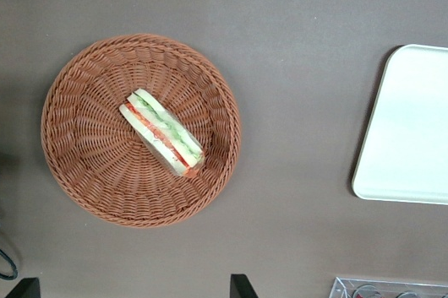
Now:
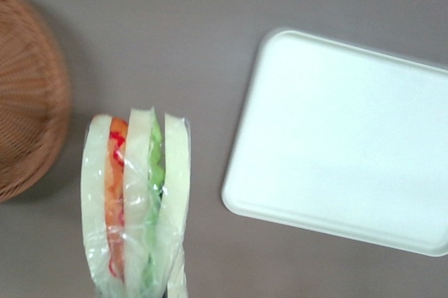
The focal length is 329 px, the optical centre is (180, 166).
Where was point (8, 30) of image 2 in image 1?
[177, 75]
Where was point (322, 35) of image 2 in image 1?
[438, 43]
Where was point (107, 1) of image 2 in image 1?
[257, 38]
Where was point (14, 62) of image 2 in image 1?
[182, 101]
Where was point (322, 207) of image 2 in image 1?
[431, 183]
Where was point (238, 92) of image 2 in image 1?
[365, 100]
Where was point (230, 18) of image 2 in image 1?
[360, 40]
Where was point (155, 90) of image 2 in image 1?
[297, 108]
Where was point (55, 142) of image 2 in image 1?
[230, 165]
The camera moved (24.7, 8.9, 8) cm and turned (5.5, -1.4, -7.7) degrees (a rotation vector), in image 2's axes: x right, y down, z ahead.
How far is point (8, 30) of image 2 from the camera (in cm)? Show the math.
Same point in image 1: (177, 75)
Lens distortion: small
Without the rotation = (177, 75) rotated by (-5.5, 1.4, 7.7) degrees = (195, 109)
Parallax in x = 195 - 8 = 187 px
Pixels from centre = 195 - 180 = 15 px
Depth = (focal length * move right - pixels from centre * move ahead) / parallax = (329 * 24.7 - 15 * 8) / 187 = (8126.3 - 120) / 187 = 8006.3 / 187 = 42.8 cm
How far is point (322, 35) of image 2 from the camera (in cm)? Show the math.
Same point in image 1: (438, 43)
Lens distortion: small
Without the rotation = (438, 43) rotated by (-5.5, 1.4, 7.7) degrees = (456, 111)
Parallax in x = 456 - 322 = 134 px
Pixels from centre = 456 - 180 = 276 px
Depth = (focal length * move right - pixels from centre * move ahead) / parallax = (329 * 24.7 - 276 * 8) / 134 = (8126.3 - 2208) / 134 = 5918.3 / 134 = 44.2 cm
